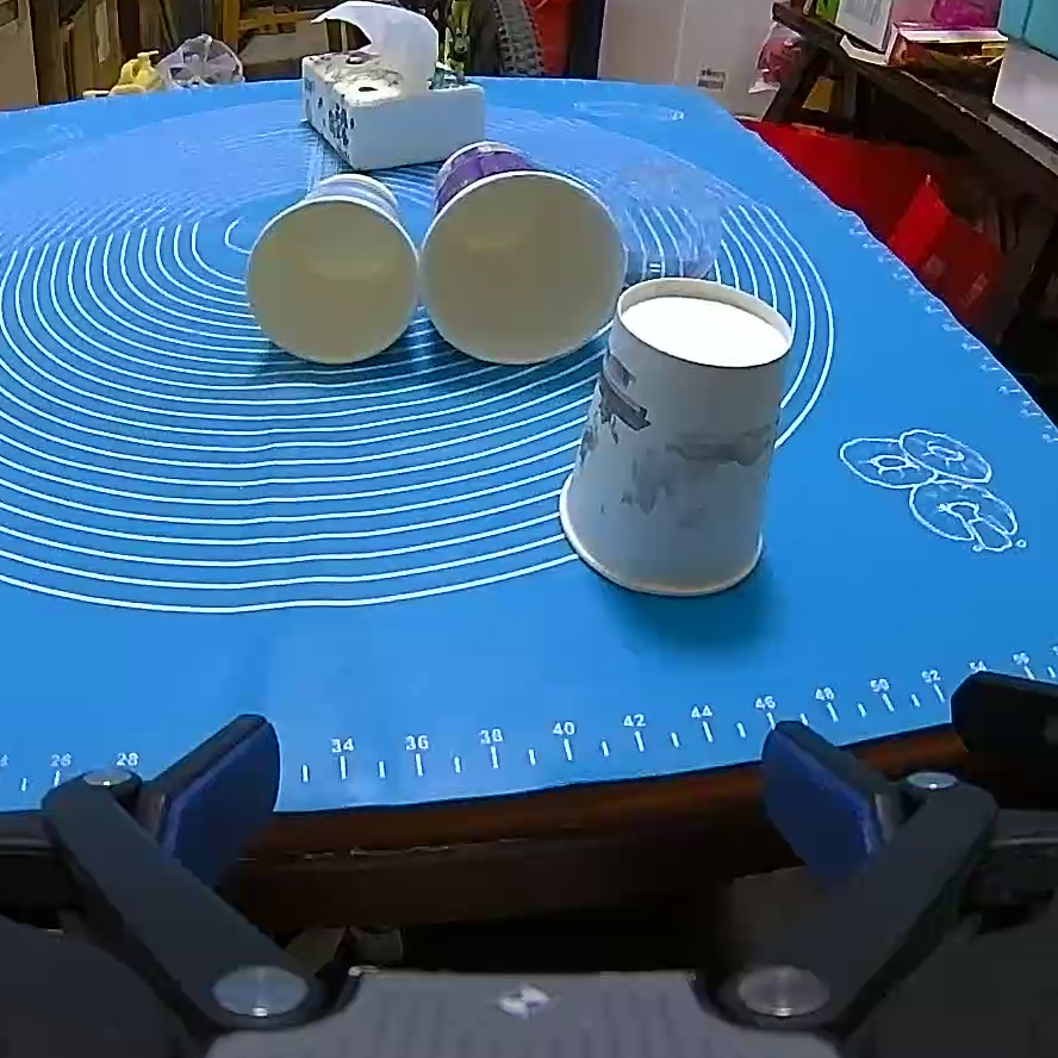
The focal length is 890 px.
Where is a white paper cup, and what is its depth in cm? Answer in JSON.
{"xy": [659, 508], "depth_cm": 25.6}
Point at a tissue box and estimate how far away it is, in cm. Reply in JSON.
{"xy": [348, 93], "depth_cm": 50.0}
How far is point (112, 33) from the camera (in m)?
1.553
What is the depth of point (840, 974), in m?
0.060
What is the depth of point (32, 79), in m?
1.167
